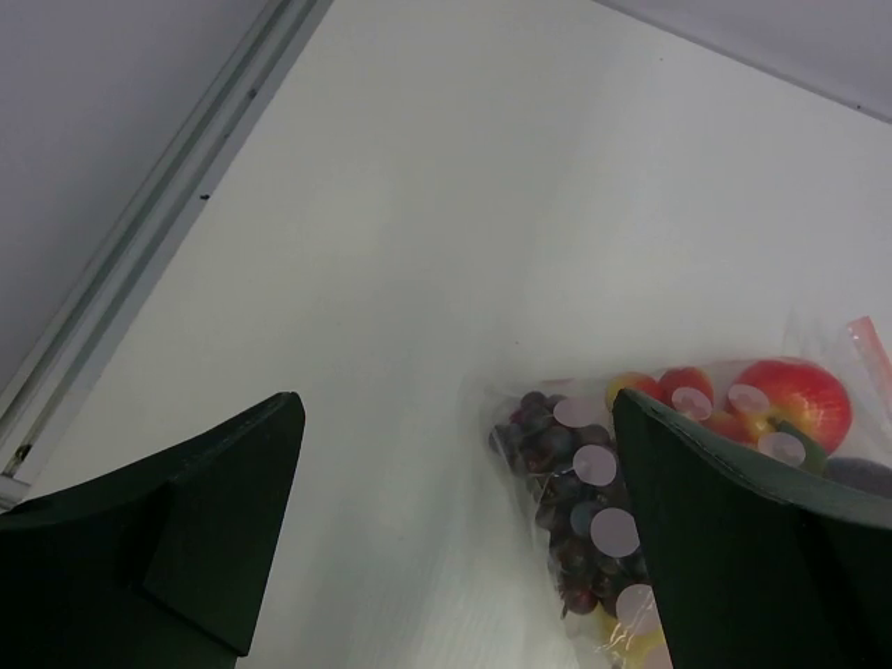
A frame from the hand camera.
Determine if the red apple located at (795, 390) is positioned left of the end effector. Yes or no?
No
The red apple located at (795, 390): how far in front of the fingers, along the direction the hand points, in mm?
129 millimeters
